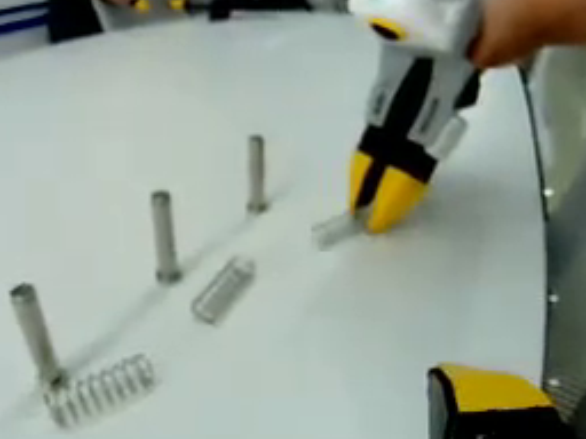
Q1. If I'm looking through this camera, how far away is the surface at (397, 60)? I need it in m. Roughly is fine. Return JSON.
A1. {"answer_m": 0.34}

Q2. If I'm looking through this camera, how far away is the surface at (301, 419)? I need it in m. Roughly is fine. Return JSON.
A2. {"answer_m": 0.21}

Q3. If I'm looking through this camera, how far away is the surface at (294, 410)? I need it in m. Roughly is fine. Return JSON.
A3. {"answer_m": 0.21}

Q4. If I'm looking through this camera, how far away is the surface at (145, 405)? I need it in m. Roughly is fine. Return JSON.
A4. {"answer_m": 0.21}

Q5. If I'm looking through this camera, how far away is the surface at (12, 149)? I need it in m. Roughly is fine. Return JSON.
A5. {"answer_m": 0.47}

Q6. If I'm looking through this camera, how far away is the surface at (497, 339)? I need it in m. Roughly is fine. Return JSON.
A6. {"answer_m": 0.25}

